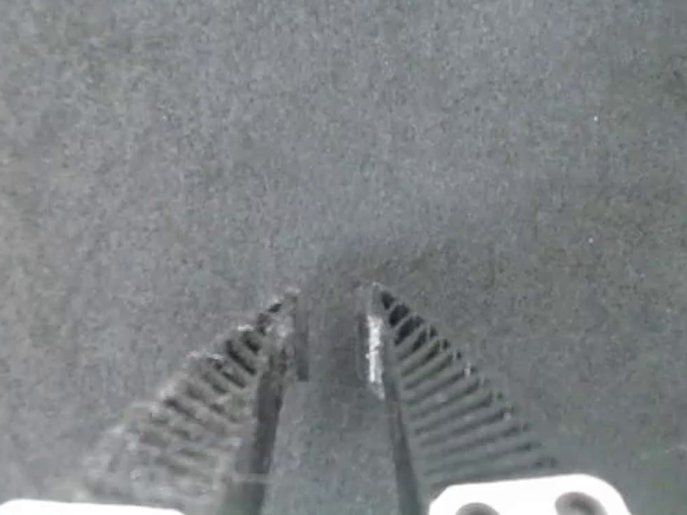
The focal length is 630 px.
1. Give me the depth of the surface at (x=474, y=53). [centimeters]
14.0
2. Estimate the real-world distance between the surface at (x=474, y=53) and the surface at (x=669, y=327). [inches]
3.1
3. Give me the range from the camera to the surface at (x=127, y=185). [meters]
0.136
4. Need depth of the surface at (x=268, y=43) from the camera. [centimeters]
13.6
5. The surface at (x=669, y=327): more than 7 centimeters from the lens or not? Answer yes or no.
Yes.
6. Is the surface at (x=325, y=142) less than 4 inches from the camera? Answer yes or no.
No.
